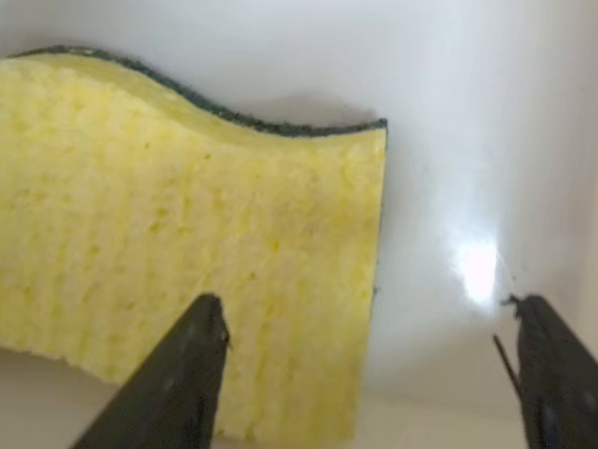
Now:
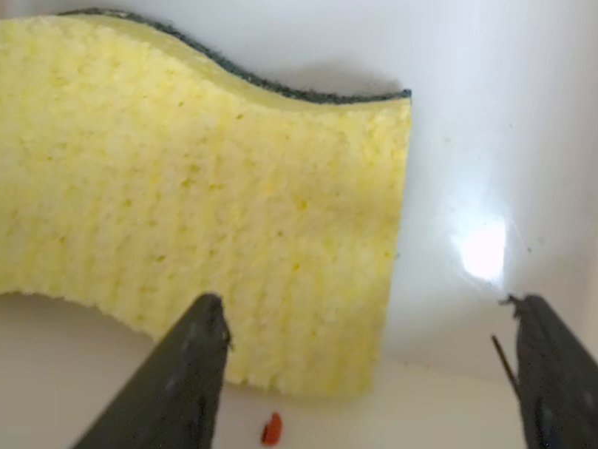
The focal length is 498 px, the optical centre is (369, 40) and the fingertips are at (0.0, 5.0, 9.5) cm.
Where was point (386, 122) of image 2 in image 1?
[359, 157]
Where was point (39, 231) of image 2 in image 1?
[3, 282]
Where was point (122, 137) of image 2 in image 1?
[87, 182]
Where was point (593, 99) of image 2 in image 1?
[574, 123]
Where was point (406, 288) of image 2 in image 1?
[387, 323]
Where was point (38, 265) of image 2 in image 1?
[3, 317]
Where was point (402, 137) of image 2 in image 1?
[376, 171]
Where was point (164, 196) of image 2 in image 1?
[132, 241]
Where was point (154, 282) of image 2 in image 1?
[123, 331]
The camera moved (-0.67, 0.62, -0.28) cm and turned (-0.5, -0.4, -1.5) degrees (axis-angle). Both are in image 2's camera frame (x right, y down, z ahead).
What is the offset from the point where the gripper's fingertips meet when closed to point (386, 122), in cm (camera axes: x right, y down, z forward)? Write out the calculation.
Same point in image 1: (359, 157)
Lens distortion: small
Corrected for the turn = (359, 157) rotated by (0.5, 0.4, 1.5) degrees = (359, 152)
Shift in y = 152 - 122 = 30 px
Pixels from centre = 152 - 40 = 112 px
Depth = (focal length * move down - pixels from centre * move ahead) / shift = (498 * 0.62 - 112 * (-0.28)) / 30 = (308.76 - (-31.36)) / 30 = 340.12 / 30 = 11.3 cm
Right of the camera ≈ 0.4 cm
Down from the camera ≈ 1.7 cm
Offset = (right, down, depth) - fingertips = (0.4, 1.7, 11.3) - (0.0, 5.0, 9.5) = (0.4, -3.3, 1.8) cm
Between the fingers? no
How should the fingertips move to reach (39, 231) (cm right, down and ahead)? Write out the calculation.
Same point in image 1: (3, 282)
Lens distortion: small
Corrected for the turn = (3, 282) rotated by (0.5, 0.4, 1.5) degrees = (4, 266)
Shift in x = 4 - 39 = -35 px
Pixels from centre = 4 - 369 = -365 px
Depth = (focal length * move right - pixels from centre * move ahead) / shift = (498 * (-0.67) - (-365) * (-0.28)) / (-35) = (-333.66 - 102.2) / (-35) = -435.86 / (-35) = 12.5 cm
Right of the camera ≈ -8.3 cm
Down from the camera ≈ 4.5 cm
Offset = (right, down, depth) - fingertips = (-8.3, 4.5, 12.5) - (0.0, 5.0, 9.5) = (-8.3, -0.5, 3.0) cm
Between the fingers? no
